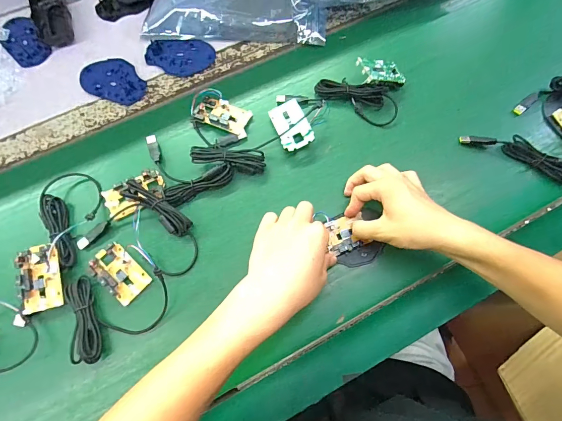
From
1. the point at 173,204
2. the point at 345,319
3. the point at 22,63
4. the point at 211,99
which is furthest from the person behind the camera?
the point at 22,63

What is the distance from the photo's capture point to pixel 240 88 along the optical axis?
513 mm

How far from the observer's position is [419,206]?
0.34 m

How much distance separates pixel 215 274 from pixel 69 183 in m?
0.25

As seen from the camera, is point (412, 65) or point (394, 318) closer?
point (394, 318)

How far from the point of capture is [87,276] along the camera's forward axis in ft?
1.39

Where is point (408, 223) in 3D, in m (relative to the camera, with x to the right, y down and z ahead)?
(0.140, 0.015, 0.345)

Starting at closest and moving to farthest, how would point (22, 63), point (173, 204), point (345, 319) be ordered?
point (345, 319) → point (173, 204) → point (22, 63)

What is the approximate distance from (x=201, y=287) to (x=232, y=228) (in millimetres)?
87

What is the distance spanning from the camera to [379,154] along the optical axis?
466 mm

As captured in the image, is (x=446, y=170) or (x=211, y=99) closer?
(x=446, y=170)

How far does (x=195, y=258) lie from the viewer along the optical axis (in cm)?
43.5

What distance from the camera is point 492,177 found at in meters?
0.44

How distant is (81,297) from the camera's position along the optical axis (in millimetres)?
416

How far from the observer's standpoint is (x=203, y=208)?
45.0 cm

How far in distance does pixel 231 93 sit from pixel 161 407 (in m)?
0.42

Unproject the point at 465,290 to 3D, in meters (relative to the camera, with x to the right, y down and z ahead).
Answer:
(0.232, 0.100, 0.389)

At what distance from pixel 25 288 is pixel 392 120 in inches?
21.06

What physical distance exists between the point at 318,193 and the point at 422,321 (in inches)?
8.35

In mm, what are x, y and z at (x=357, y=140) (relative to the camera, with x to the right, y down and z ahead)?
(115, -105, 475)

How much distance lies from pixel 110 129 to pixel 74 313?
0.26 metres

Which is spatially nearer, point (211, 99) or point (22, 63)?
point (211, 99)

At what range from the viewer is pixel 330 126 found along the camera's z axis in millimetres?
482
